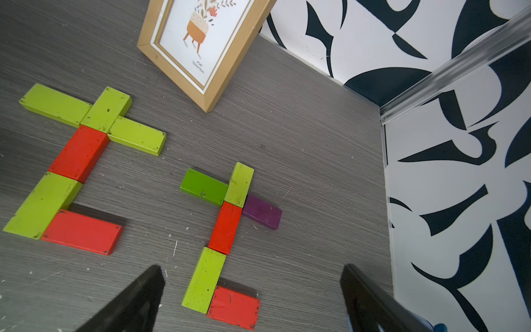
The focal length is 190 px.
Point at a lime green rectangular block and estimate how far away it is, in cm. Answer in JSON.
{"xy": [111, 106], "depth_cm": 24.0}
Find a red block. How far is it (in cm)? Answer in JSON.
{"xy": [82, 232], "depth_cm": 19.3}
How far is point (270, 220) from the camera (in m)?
0.269
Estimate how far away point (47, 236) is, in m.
0.183
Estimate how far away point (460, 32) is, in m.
0.358
